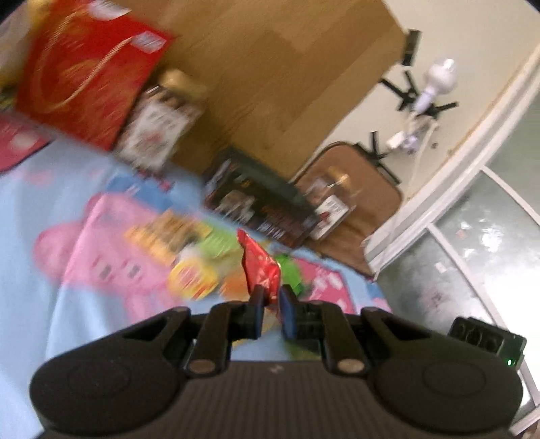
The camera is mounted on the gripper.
From where the picture was taken, the point at 348,393 is about 0.05 m away.
From where the picture was taken, the point at 189,23 is about 0.30 m away.
As far as I can tell, the point at 377,60 is 0.42 m from the camera.
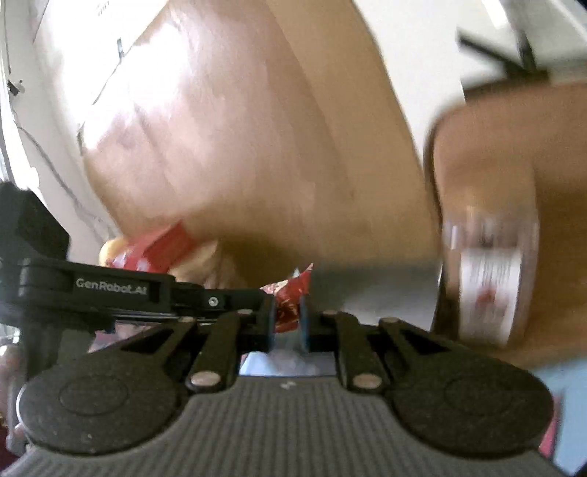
From where the picture was taken, the point at 128,139 is about 0.50 m away.
From where the picture was taken, the point at 306,160 is about 0.35 m away.
As far as I can tell, the point at 189,32 is 0.31 m from the camera.
